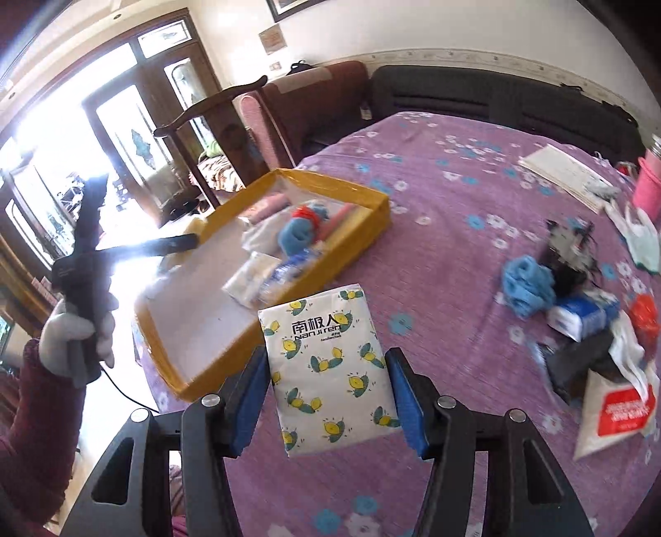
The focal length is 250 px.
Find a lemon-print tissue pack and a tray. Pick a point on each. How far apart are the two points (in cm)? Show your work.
Lemon-print tissue pack: pixel (330, 364), depth ≈ 10.4 cm
Tray: pixel (372, 223), depth ≈ 28.0 cm
Gap across the image ≈ 11.5 cm
Depth gap = 28.0 - 10.4 = 17.6 cm
Straight-line distance = sqrt(gap across the image^2 + depth gap^2) = sqrt(11.5^2 + 17.6^2) = 21.0 cm
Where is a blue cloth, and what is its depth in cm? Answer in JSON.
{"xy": [527, 284], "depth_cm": 17.1}
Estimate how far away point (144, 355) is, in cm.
27.5
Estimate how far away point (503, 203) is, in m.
0.284
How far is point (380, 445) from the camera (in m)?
0.164
